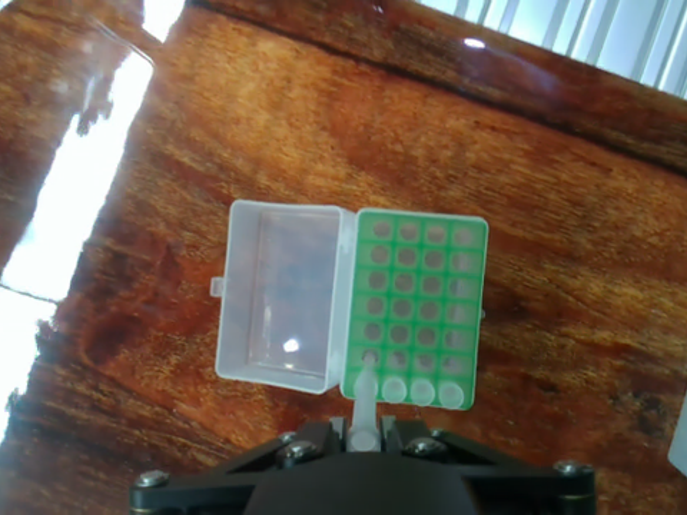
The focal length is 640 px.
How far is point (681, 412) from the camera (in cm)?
55.3
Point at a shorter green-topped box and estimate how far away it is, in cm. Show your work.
Position in the image: (421, 249)
Endpoints: (406, 403), (423, 213)
Size in the image = √((423 - 406)² + (403 - 213)²) = 191 px
Physical size ≈ 12.3 cm
Distance from the camera = focal length × physical size / size in the image = 640 × 12.3 / 191 = 41.2 cm
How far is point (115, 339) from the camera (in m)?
0.558
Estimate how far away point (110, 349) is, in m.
0.558
